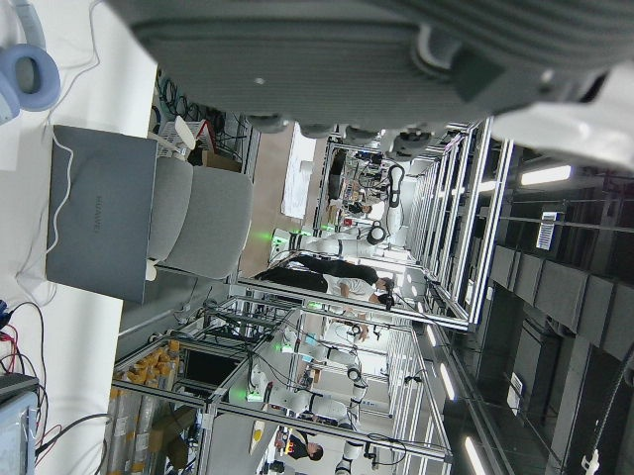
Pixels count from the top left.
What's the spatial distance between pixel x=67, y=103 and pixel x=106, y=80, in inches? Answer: 4.2 in
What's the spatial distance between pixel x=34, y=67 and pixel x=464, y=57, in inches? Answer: 35.1 in
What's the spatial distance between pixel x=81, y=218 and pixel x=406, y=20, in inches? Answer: 36.7 in
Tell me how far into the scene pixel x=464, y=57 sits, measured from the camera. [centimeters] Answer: 8.6 cm
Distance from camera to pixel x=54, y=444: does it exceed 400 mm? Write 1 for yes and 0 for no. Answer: 1
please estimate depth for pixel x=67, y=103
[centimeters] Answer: 87.9 cm
